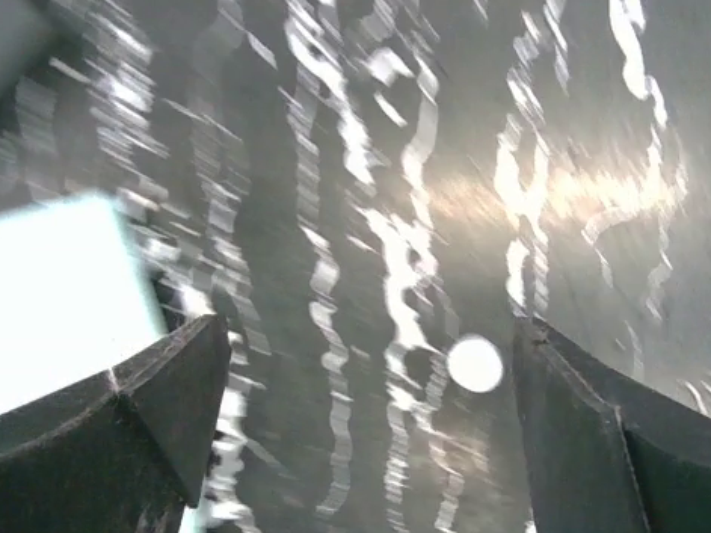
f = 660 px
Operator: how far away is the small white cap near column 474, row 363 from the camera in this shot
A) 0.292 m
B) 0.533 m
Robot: A
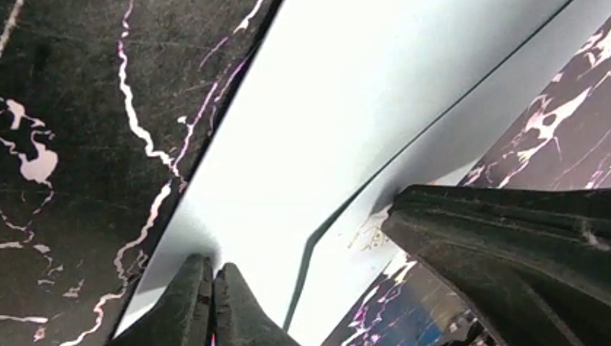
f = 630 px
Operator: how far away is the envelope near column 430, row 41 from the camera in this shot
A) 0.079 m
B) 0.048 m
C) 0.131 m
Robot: C
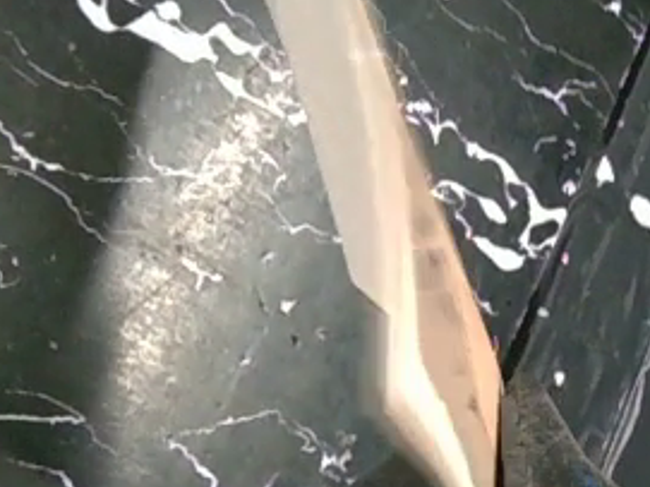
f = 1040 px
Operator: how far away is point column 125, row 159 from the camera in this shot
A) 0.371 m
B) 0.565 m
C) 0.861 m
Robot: A
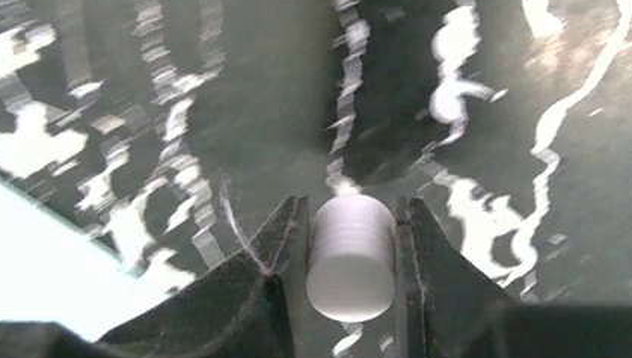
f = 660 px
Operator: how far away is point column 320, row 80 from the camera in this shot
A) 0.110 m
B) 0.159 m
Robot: B
